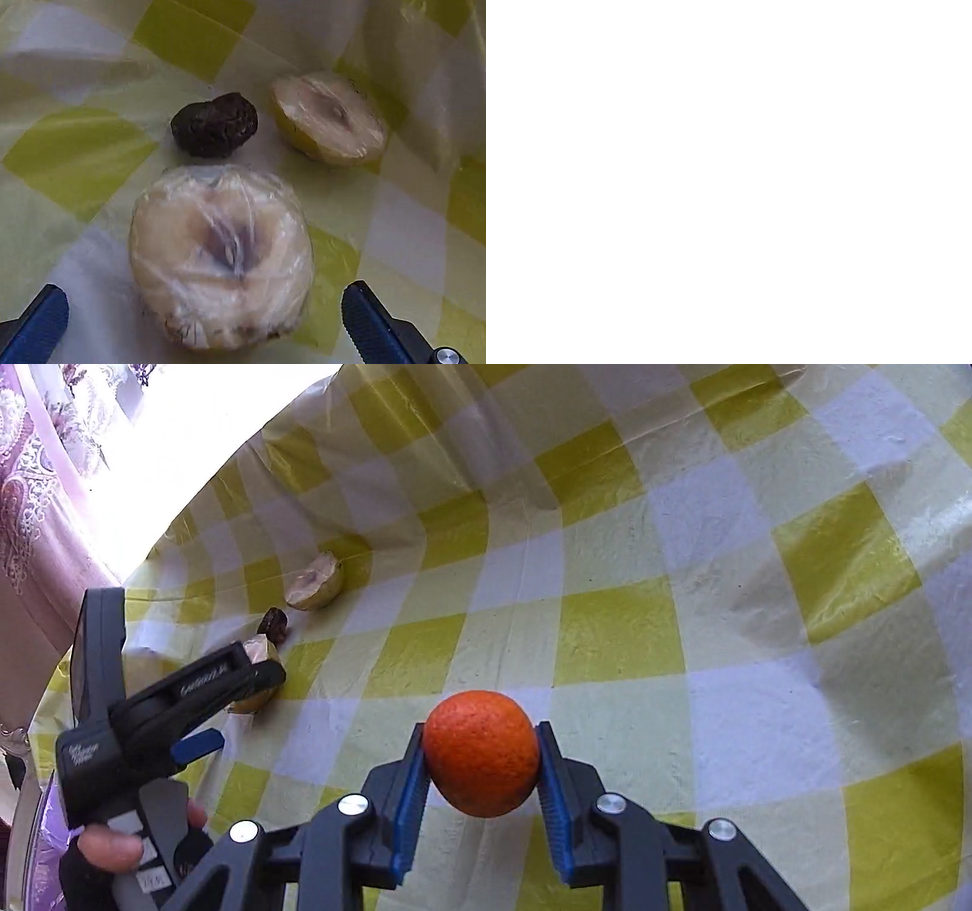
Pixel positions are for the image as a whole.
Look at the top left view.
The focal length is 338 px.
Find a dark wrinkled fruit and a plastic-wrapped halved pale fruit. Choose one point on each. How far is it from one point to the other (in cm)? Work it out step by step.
Dark wrinkled fruit: pixel (215, 125), depth: about 14.9 cm
Plastic-wrapped halved pale fruit: pixel (220, 258), depth: about 10.3 cm
Difference across the image: about 5.1 cm
Depth difference = 14.9 - 10.3 = 4.6 cm
Straight-line distance = sqrt(difference across the image^2 + depth difference^2) = sqrt(5.1^2 + 4.6^2) = 6.9 cm
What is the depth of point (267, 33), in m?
0.18
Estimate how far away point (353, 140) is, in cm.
15.7
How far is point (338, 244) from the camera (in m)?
0.15
